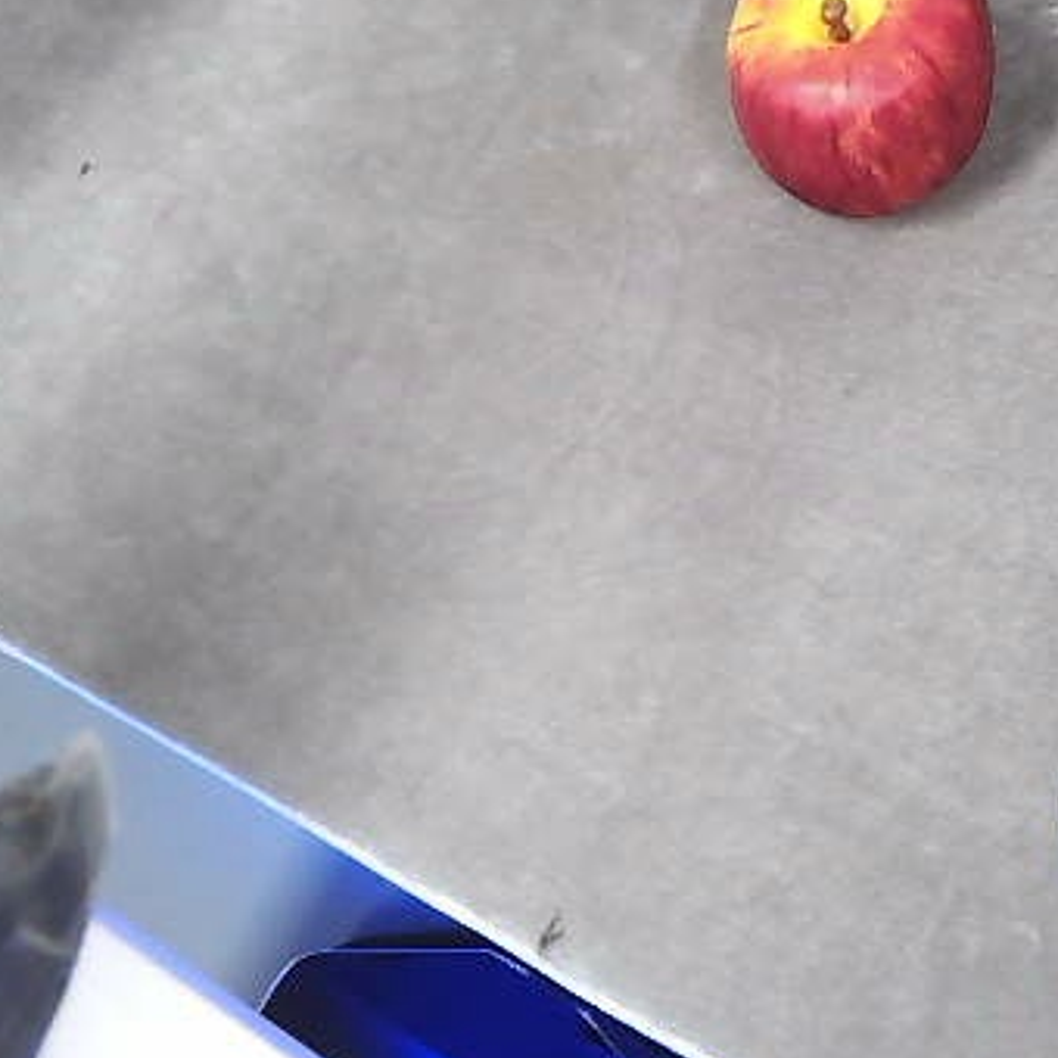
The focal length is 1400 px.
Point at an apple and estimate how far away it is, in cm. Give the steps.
Position in the image: (863, 60)
Opposite edges: (726, 65), (994, 65)
Size in the image = 994 − 726 = 268 px
Actual size ≈ 6.8 cm
Depth = focal length × actual size ÷ size in the image = 1400 × 6.8 ÷ 268 = 35.5 cm
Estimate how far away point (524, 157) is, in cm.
44.4
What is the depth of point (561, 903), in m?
0.357
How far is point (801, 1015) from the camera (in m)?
0.332
